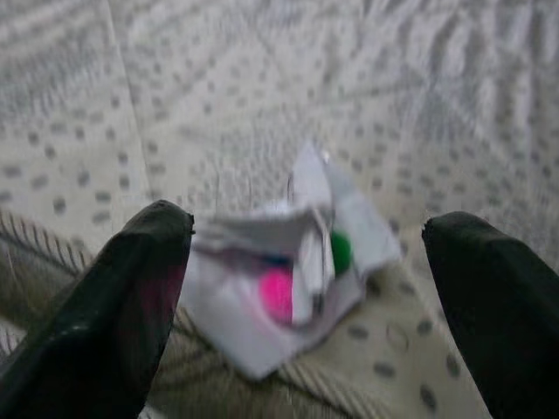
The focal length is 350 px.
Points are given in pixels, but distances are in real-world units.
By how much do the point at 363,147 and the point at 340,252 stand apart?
0.268 feet

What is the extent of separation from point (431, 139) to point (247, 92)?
0.379ft

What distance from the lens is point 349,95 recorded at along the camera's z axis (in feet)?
0.750

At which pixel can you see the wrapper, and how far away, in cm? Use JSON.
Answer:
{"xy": [288, 283], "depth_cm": 13.4}

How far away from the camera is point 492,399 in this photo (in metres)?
0.073

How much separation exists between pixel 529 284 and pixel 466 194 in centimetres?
14.0

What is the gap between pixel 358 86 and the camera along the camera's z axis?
0.234 m

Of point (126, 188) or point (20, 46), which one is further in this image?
point (20, 46)

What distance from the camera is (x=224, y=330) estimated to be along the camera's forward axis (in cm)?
13.3

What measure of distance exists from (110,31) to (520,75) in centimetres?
29.8

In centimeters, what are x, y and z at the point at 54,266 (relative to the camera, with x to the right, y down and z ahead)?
(-9.3, 2.4, 14.7)

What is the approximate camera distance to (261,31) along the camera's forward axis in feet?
0.867

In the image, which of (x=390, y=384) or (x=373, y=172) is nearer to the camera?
(x=390, y=384)

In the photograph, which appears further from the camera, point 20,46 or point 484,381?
point 20,46

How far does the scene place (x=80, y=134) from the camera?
0.617 ft

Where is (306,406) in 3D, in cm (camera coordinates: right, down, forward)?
(1.0, 7.0, 12.7)

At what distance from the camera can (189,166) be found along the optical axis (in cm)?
18.2

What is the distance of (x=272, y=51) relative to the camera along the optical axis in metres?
0.249
